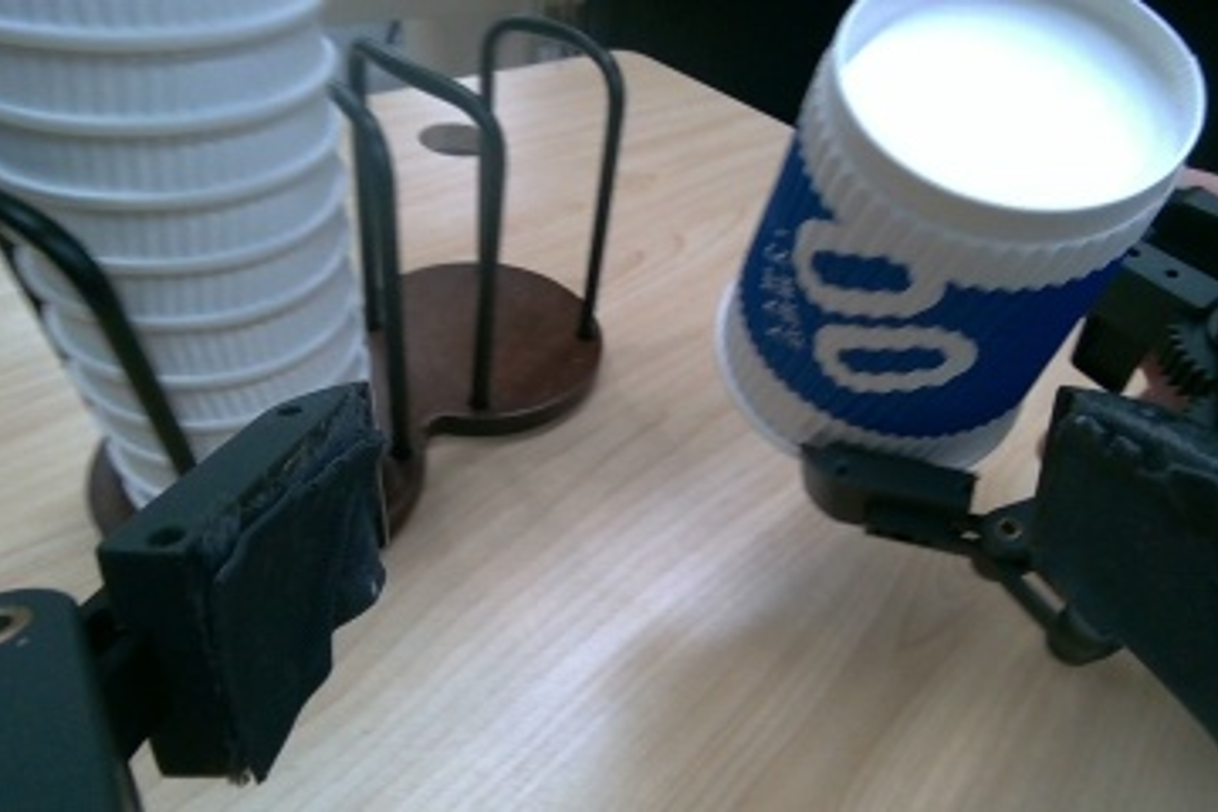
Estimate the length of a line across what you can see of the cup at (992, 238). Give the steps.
Physical span ≈ 5.9 cm
Opposite edges: (792, 144), (1101, 290)
Span in pixels = √((1101 − 792)² + (290 − 144)²) = 342 px
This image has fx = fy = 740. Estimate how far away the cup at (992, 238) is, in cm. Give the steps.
Depth = focal length × physical span ÷ span in pixels = 740 × 5.9 ÷ 342 = 12.8 cm
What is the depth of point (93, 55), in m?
0.132
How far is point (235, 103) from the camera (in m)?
0.148
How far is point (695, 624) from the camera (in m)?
0.245
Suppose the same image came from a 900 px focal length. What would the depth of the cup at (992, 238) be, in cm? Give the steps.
Depth = focal length × physical span ÷ span in pixels = 900 × 5.9 ÷ 342 = 15.5 cm
